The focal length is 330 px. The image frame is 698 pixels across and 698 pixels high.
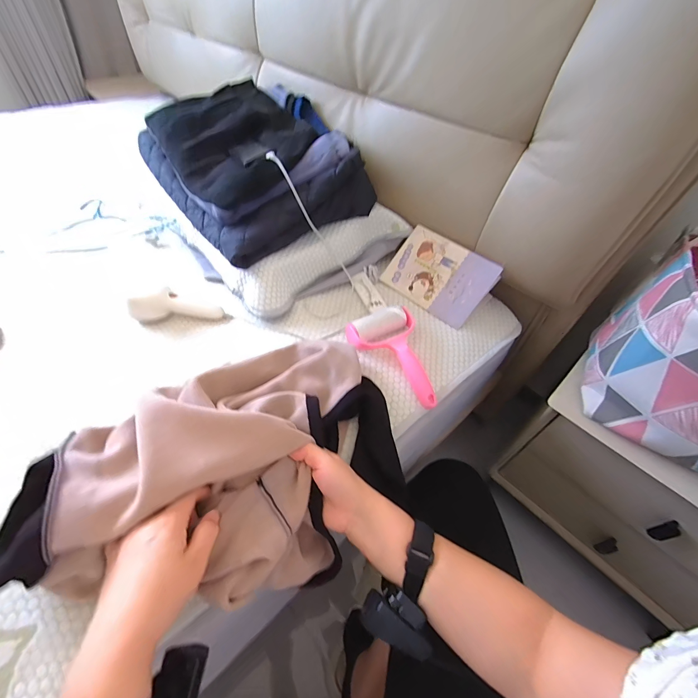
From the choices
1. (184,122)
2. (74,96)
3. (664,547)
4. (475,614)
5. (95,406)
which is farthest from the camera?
(74,96)

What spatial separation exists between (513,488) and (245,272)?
30.20 inches

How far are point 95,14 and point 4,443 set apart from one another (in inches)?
88.61

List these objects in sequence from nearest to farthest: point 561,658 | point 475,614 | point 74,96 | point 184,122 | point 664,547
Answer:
point 561,658 < point 475,614 < point 664,547 < point 184,122 < point 74,96

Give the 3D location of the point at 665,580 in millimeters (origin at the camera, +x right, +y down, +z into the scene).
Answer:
(575, 419, 604)

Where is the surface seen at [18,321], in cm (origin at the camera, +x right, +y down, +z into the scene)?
(-60.0, -5.0, 60.5)

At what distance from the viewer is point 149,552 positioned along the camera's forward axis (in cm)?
27.3

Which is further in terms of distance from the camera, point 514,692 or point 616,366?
point 616,366

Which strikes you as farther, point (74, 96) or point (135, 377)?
point (74, 96)

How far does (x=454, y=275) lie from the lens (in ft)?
2.147

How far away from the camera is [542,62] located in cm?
47.4

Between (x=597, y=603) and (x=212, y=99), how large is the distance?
1418mm

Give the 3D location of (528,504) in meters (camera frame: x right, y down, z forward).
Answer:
(0.417, 0.361, 0.776)

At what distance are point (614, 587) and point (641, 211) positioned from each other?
0.754 metres

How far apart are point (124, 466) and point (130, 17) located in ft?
5.900

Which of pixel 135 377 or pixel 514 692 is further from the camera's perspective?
pixel 135 377

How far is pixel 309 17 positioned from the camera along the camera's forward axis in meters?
0.720

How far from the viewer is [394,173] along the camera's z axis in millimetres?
671

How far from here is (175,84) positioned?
1.157m

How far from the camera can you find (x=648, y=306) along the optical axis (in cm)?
48.5

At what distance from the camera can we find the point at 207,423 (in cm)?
35.0

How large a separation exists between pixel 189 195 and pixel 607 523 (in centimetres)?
103.2

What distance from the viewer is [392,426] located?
0.509 metres
